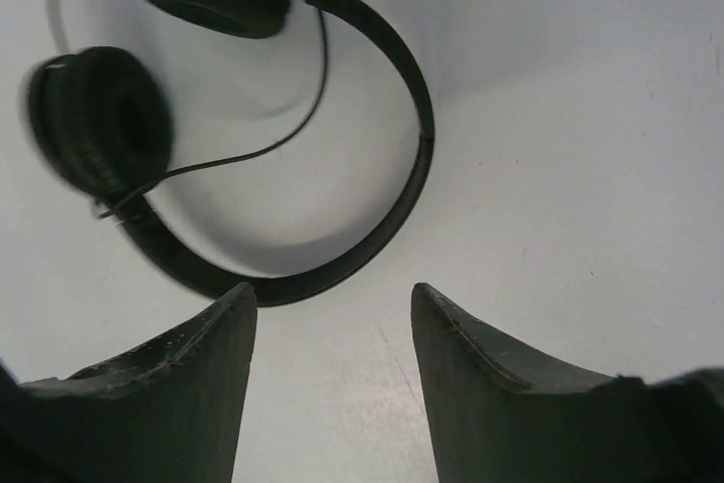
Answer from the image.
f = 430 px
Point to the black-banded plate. No black-banded plate visible.
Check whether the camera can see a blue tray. No.
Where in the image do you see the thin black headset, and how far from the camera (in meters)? (101, 121), 0.186 m
